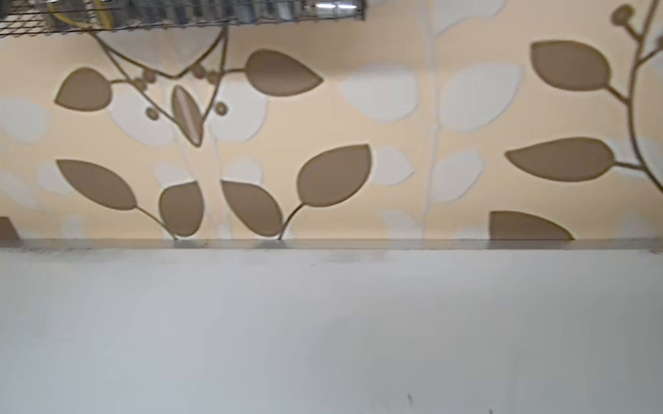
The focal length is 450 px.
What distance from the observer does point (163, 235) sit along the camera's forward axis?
634 mm

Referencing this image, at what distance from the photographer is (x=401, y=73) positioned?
48.2 cm

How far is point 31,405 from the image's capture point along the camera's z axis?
1.496 ft

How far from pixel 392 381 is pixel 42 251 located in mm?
559

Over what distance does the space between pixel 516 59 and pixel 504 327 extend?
25.3 cm

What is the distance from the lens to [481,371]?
437mm

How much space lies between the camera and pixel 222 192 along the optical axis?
1.918ft

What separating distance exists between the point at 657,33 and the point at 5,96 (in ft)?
2.32

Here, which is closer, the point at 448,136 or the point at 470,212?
the point at 448,136

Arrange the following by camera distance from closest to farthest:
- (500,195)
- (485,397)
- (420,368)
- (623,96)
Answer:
1. (485,397)
2. (420,368)
3. (623,96)
4. (500,195)

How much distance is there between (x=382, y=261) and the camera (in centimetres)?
56.0

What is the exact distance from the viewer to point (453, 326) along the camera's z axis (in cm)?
47.8

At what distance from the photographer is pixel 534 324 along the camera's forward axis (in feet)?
1.54

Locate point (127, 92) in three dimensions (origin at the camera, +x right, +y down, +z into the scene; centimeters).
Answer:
(-24.1, -12.6, 51.1)

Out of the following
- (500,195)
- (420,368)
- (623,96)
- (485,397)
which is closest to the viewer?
(485,397)

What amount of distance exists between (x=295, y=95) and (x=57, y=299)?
16.05 inches

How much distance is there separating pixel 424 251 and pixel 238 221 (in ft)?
0.81

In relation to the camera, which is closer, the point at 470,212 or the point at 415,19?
the point at 415,19

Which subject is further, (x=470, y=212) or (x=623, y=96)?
(x=470, y=212)

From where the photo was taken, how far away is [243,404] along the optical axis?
17.10 inches

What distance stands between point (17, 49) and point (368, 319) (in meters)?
0.49

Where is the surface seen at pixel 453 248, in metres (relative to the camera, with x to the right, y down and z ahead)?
(0.147, 0.048, 0.564)

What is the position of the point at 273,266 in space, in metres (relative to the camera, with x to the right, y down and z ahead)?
(-0.076, 0.072, 0.575)
